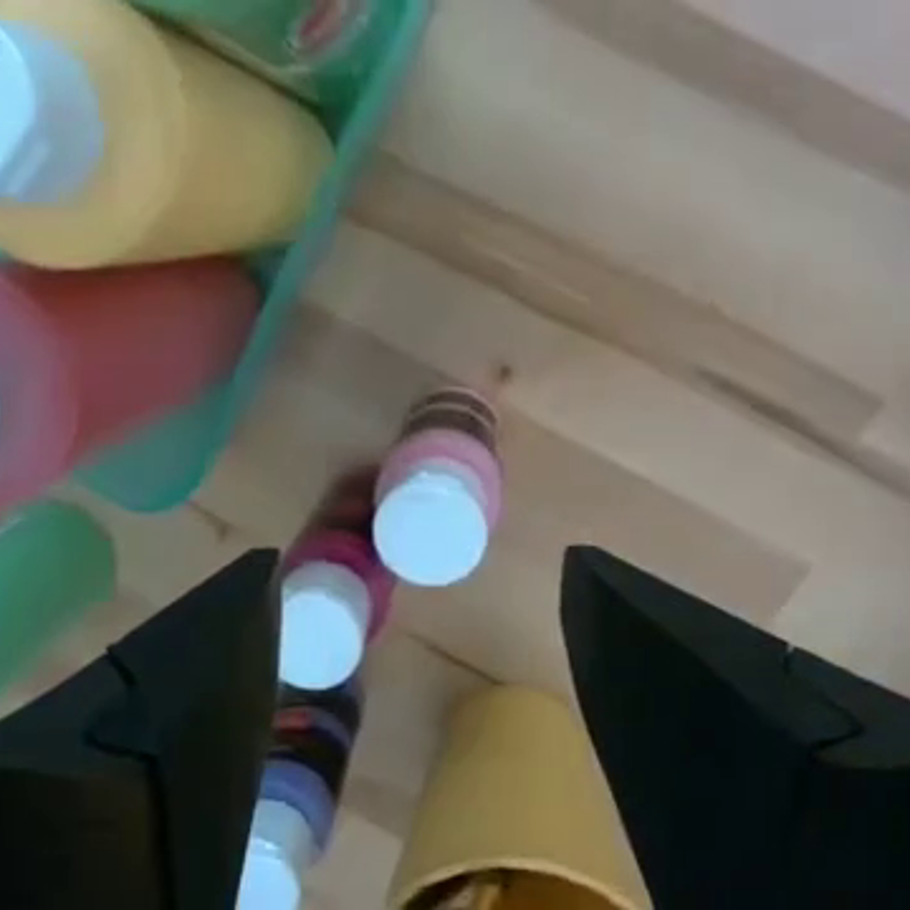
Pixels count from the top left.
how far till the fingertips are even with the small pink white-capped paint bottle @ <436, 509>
77 millimeters in the pointing direction.

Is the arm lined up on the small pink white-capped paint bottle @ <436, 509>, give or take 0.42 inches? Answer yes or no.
No.

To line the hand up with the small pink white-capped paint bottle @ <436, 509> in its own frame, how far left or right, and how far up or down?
It's 6 millimeters right and 24 millimeters down.

